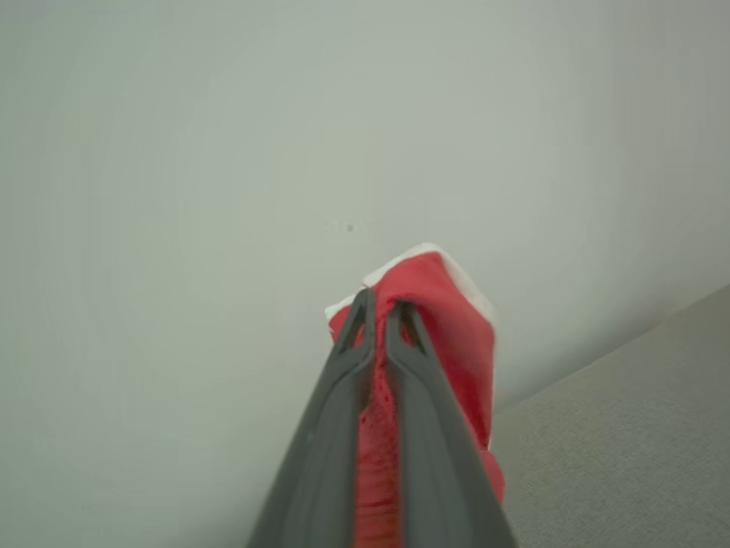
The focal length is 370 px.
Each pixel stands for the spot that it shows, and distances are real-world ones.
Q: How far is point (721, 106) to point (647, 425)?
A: Straight line: 55.6 centimeters.
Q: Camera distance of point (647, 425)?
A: That's 38.1 centimeters.
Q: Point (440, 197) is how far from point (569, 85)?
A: Somewhere around 23.3 centimeters.
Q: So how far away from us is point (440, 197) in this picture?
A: 45.7 centimeters from the camera.
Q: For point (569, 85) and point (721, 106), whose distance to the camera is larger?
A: Point (721, 106) is farther.
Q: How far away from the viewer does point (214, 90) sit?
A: The camera is 34.7 centimeters from point (214, 90).
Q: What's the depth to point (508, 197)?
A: 49.0 centimeters, roughly.
